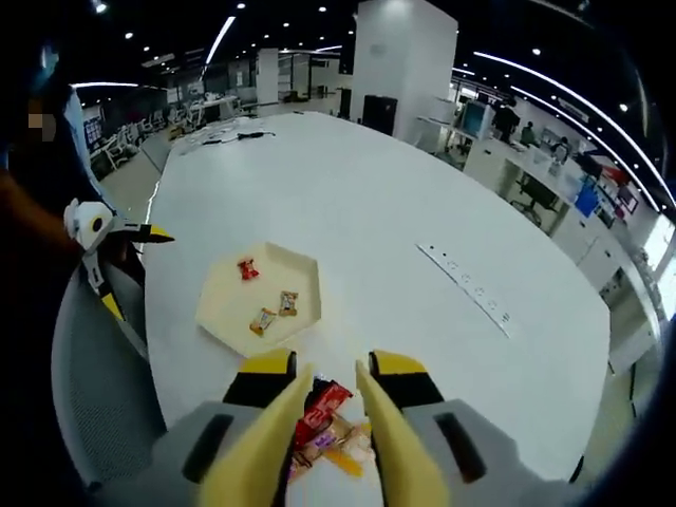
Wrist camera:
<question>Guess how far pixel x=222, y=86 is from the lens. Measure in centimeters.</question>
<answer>About 421.2 cm.</answer>
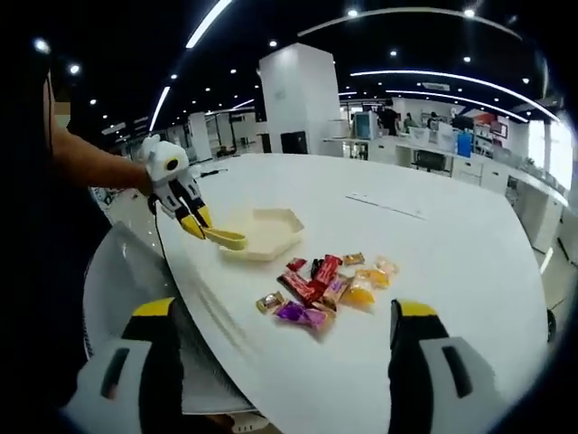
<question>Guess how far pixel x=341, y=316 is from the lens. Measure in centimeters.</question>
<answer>About 25.5 cm.</answer>
